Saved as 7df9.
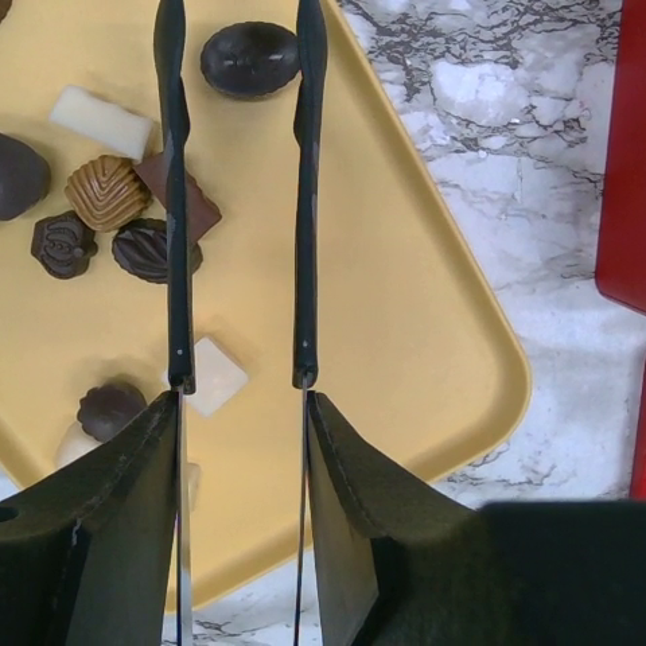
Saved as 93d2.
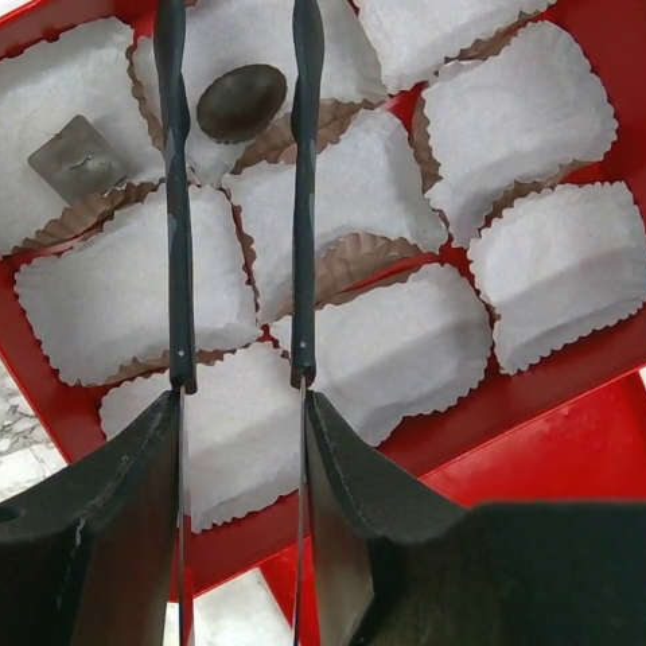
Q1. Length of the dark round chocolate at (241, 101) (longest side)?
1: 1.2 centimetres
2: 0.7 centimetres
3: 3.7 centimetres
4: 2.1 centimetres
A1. 3

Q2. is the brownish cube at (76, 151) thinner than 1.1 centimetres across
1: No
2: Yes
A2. 1

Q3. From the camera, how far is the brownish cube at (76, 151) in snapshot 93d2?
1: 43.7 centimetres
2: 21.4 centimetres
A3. 2

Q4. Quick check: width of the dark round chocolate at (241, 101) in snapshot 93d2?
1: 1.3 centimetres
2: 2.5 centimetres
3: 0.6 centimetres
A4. 2

